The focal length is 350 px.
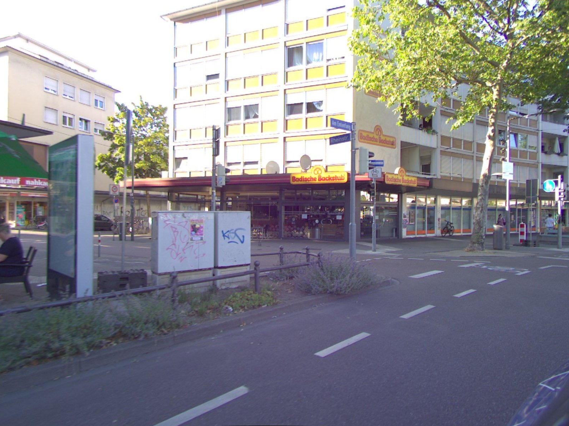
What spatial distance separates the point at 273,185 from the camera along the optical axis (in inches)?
788

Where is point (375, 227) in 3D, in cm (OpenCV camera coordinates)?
(582, 89, 2301)

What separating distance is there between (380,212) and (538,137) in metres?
21.2

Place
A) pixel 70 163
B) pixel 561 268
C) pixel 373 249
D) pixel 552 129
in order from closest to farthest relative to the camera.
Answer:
pixel 561 268 → pixel 373 249 → pixel 552 129 → pixel 70 163

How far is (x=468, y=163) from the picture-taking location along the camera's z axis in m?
27.6

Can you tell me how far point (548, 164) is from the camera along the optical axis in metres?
35.9

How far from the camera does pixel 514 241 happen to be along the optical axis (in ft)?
67.1

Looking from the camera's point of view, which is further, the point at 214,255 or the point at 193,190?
the point at 193,190

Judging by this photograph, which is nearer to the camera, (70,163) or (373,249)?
(373,249)

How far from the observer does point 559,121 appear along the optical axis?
3404 cm

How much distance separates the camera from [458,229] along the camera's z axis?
88.5ft

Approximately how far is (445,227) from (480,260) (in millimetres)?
15013

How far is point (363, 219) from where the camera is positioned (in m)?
23.6

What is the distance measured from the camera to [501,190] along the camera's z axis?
25.6 metres

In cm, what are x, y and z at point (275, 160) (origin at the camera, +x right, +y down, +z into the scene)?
(-55, -299, 2080)

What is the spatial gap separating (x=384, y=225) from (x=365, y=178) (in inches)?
279

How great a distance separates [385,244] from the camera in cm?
1774

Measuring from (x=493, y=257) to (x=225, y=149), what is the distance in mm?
15808

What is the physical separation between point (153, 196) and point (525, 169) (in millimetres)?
40758

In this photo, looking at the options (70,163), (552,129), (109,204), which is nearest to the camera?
(552,129)

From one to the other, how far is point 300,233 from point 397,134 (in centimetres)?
852

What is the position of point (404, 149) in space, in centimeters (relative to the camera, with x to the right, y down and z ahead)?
(857, -435, 2562)

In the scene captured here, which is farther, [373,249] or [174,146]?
[174,146]
